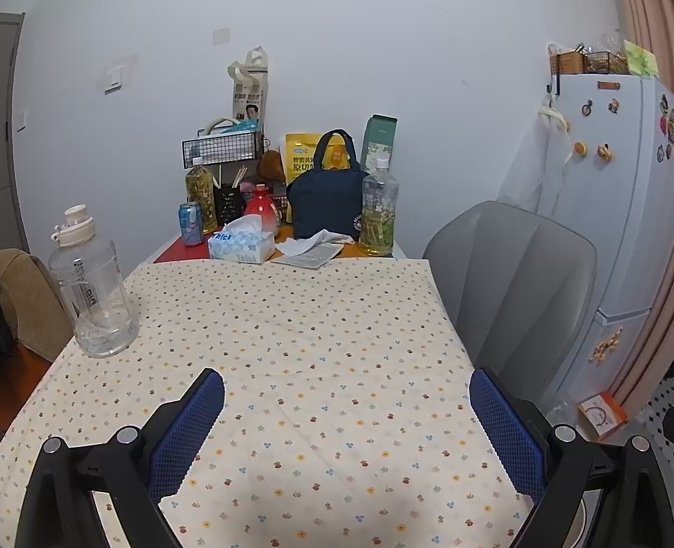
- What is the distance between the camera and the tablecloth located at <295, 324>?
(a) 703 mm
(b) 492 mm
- b
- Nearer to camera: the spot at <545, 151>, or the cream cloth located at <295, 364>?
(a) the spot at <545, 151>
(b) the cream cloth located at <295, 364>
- b
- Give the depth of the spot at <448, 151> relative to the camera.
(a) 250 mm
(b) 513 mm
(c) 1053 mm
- c
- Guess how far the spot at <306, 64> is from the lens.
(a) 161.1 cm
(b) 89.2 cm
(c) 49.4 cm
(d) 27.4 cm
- b
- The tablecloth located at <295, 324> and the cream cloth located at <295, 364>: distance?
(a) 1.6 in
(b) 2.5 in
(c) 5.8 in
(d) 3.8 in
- d
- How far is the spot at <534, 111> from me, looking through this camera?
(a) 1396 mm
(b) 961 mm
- b
